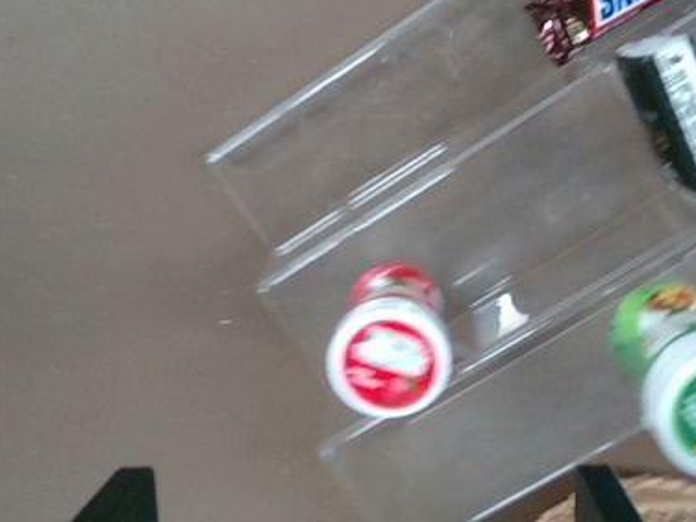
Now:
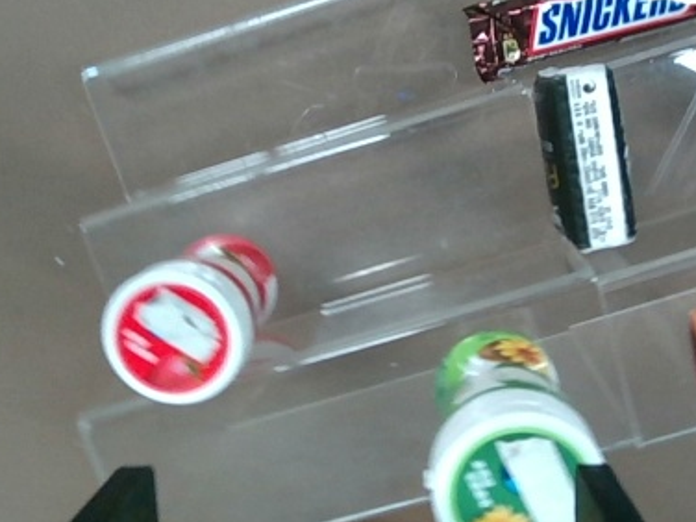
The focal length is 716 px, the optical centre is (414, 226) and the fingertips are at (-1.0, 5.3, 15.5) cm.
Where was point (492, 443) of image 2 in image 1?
out of view
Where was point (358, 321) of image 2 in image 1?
[522, 308]
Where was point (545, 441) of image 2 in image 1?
out of view
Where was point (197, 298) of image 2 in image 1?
[401, 326]
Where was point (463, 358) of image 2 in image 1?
[634, 315]
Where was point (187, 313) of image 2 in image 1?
[397, 341]
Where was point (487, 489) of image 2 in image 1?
out of view
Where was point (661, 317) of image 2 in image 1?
out of view
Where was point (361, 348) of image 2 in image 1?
[536, 331]
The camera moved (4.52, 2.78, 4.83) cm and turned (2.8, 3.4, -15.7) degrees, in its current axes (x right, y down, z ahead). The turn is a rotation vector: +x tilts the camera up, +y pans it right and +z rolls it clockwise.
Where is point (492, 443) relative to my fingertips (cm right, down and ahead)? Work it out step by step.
Same point in image 1: out of view, so can't triangulate
Depth ≈ 21.9 cm
Right of the camera = (x - centre x) · depth / focal length = (492 - 414) · 21.9 / 716 = 2.4 cm
Down from the camera = (y - centre y) · depth / focal length = (443 - 226) · 21.9 / 716 = 6.6 cm
From the fingertips = (right, down, depth) - fingertips = (2.4, 6.6, 21.9) - (-1.0, 5.3, 15.5) = (3.4, 1.3, 6.4) cm
Between the fingers? no
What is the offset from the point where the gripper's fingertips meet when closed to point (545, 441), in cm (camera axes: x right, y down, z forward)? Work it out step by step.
Same point in image 1: out of view, so can't triangulate
Depth ≈ 21.8 cm
Right of the camera = (x - centre x) · depth / focal length = (545 - 414) · 21.8 / 716 = 4.0 cm
Down from the camera = (y - centre y) · depth / focal length = (441 - 226) · 21.8 / 716 = 6.5 cm
From the fingertips = (right, down, depth) - fingertips = (4.0, 6.5, 21.8) - (-1.0, 5.3, 15.5) = (5.0, 1.2, 6.3) cm
Between the fingers? no
